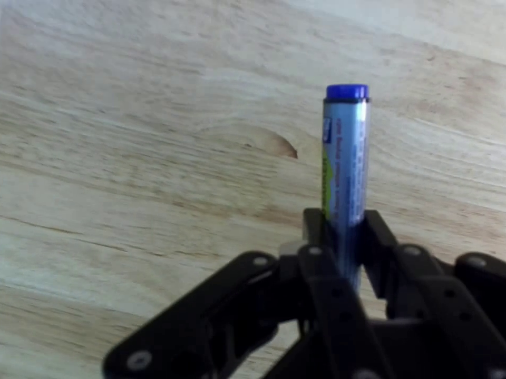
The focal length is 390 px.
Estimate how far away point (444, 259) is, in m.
0.307
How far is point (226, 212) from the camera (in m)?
0.296
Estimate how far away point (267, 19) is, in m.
0.271
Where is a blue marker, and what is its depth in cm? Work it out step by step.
Location: (346, 101)
Edge pixels: (322, 186), (365, 187)
Size in pixels = sqrt((365 - 322)^2 + (187 - 186)^2) = 43 px
True size: about 1.7 cm
Depth = focal length * true size / size in pixels = 390 * 1.7 / 43 = 15.4 cm
